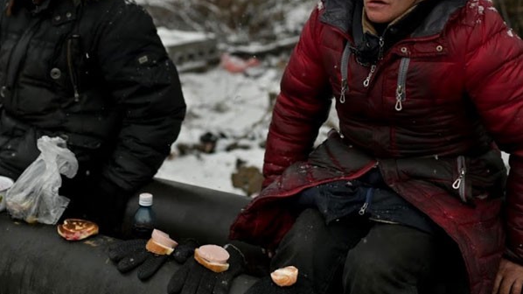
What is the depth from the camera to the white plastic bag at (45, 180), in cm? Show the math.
Edges: (64, 140), (17, 219)
Actual size across the view ≈ 36.9 cm
Apparent size = √((64 - 17)² + (219 - 140)²) = 92 px
Focal length ≈ 700 px
Distance = focal length × actual size / apparent size = 700 × 36.9 / 92 = 280.8 cm
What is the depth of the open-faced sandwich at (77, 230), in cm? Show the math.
Edges: (56, 229), (99, 229)
Actual size across the view ≈ 15.9 cm
Apparent size = 99 - 56 = 43 px
Distance = focal length × actual size / apparent size = 700 × 15.9 / 43 = 258.8 cm
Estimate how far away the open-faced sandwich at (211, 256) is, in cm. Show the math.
Edges: (193, 257), (229, 257)
Actual size across the view ≈ 12.0 cm
Apparent size = 229 - 193 = 36 px
Distance = focal length × actual size / apparent size = 700 × 12.0 / 36 = 233.3 cm
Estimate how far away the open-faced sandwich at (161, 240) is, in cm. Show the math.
Edges: (149, 238), (174, 251)
Actual size across the view ≈ 9.5 cm
Apparent size = √((174 - 149)² + (251 - 238)²) = 28 px
Distance = focal length × actual size / apparent size = 700 × 9.5 / 28 = 237.5 cm
